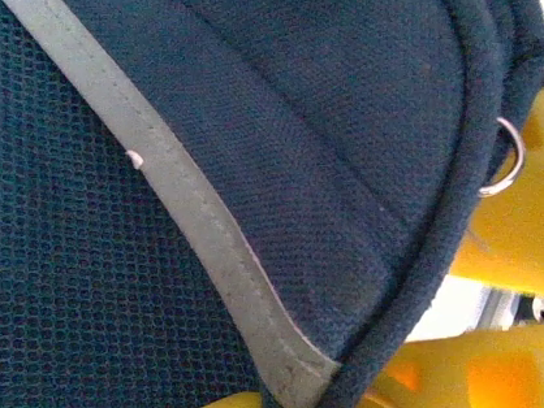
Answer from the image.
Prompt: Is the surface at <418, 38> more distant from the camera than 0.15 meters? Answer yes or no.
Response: No.

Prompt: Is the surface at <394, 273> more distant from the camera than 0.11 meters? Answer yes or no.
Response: No.

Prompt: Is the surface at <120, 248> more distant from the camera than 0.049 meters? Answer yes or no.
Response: Yes.

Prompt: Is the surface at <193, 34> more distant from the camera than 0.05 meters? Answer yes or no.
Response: Yes.

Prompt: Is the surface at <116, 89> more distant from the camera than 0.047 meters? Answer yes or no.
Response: Yes.

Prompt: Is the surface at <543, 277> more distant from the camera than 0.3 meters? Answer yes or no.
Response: No.

